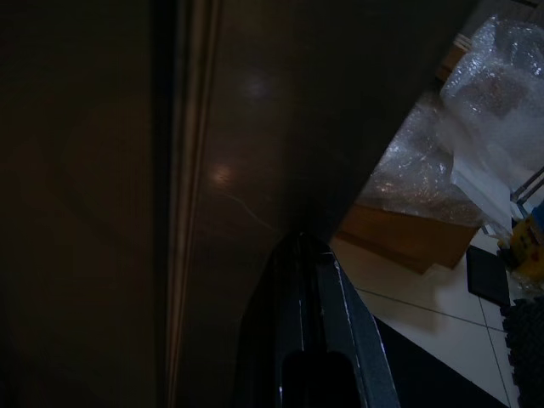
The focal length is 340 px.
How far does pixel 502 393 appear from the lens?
34.68 inches

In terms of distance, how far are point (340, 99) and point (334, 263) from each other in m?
0.038

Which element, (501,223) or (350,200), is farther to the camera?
(501,223)

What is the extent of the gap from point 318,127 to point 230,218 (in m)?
0.037

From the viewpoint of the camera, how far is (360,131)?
7.9cm

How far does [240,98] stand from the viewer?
73mm

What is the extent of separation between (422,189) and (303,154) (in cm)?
73.8

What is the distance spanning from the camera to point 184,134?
0.079m

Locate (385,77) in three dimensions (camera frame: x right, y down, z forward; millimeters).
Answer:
(23, -27, 71)

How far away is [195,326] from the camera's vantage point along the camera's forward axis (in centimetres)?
13.7

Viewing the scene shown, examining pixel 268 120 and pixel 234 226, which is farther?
pixel 234 226

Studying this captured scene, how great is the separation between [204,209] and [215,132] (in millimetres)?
25

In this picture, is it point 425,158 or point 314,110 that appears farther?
point 425,158

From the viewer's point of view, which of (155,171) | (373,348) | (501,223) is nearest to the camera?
(373,348)

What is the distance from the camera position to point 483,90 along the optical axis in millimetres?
721

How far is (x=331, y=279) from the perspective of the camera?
78 millimetres

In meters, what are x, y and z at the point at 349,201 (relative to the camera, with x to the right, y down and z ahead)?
(0.021, -0.001, 0.094)

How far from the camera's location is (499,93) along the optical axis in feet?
2.344

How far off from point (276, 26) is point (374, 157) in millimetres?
39

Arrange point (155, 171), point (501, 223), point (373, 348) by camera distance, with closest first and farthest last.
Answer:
point (373, 348), point (155, 171), point (501, 223)

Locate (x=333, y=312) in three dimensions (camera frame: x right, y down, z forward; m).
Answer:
(0.012, 0.022, 0.071)

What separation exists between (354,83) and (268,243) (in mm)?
53

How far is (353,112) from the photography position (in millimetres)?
76
